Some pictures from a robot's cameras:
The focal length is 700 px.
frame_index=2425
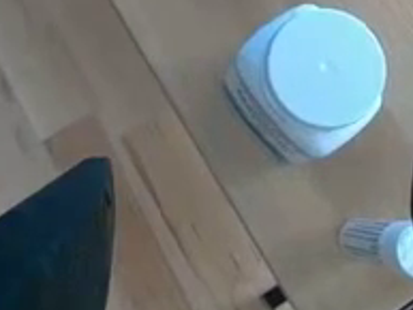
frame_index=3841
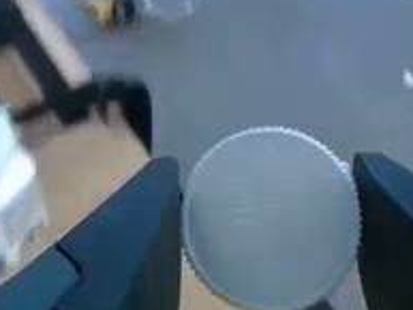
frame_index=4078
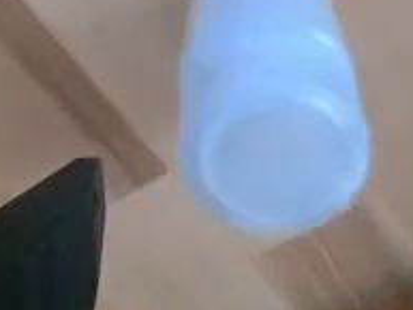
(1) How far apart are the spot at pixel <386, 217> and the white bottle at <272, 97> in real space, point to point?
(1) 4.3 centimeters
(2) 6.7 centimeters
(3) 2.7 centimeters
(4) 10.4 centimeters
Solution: 4
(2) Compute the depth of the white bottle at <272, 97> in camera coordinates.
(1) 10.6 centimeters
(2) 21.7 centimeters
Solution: 1
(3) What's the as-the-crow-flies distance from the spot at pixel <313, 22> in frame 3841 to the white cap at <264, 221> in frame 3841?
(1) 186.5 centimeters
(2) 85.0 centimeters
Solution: 1
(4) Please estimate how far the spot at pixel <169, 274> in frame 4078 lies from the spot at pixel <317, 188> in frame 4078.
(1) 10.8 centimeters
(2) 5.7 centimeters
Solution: 1
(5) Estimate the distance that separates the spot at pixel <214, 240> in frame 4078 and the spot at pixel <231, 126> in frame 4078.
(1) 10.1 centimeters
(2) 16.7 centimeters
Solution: 1
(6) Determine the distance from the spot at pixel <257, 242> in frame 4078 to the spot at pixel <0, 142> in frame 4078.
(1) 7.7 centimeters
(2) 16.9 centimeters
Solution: 1
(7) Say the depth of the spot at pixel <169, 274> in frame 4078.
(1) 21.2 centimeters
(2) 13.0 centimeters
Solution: 1
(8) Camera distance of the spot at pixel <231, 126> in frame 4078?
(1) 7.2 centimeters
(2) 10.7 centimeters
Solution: 2
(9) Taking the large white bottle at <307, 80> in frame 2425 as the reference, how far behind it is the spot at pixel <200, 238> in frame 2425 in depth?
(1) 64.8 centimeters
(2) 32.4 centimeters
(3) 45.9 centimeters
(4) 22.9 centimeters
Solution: 4
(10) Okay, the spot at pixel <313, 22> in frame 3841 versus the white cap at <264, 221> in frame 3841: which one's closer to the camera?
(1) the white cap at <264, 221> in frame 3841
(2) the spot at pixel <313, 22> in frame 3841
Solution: 1
